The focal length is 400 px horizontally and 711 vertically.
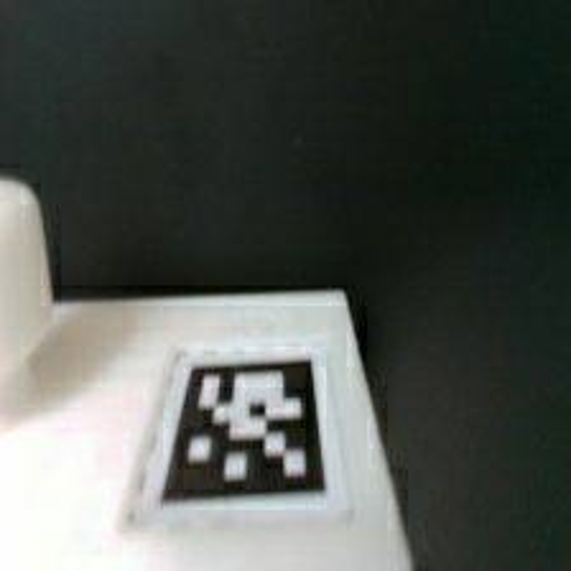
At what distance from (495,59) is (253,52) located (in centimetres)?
4.8

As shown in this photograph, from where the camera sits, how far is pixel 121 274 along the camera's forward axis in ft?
0.282

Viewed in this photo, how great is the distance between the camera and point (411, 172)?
0.276 ft

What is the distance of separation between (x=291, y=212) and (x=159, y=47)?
0.031 metres

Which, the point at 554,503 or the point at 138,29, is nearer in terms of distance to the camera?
the point at 138,29

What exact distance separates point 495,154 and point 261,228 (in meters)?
0.050

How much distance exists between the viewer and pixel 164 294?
3.44 inches

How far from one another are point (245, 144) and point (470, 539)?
0.079 m

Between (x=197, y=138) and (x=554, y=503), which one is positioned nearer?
(x=197, y=138)

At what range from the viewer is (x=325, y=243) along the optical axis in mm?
86

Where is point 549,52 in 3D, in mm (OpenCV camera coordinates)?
(52, -26, 81)

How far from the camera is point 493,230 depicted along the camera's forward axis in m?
0.087

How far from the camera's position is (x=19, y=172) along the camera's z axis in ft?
0.265

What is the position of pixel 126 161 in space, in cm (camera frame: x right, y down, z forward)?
(-3.3, -1.4, 8.1)

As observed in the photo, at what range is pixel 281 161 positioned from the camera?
0.083m

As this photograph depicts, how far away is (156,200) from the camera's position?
8.3cm

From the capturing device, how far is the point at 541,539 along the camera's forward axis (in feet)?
0.340

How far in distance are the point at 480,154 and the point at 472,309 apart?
0.020 metres

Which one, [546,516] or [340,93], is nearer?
[340,93]

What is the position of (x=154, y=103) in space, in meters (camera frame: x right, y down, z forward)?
(-0.027, -0.020, 0.079)
